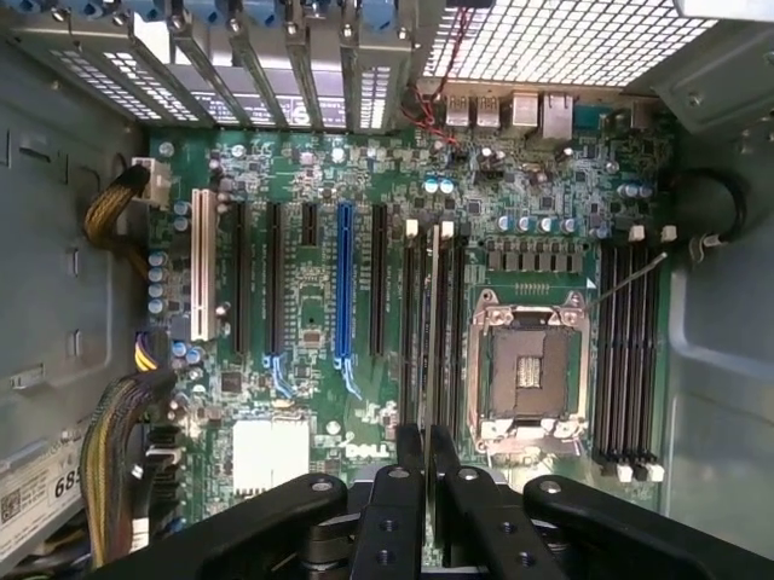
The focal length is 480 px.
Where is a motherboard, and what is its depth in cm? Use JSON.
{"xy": [353, 286], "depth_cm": 28.7}
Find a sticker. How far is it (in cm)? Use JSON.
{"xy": [39, 489], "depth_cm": 20.0}
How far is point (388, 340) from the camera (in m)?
0.291
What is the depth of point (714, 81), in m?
0.210
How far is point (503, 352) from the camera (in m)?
0.293
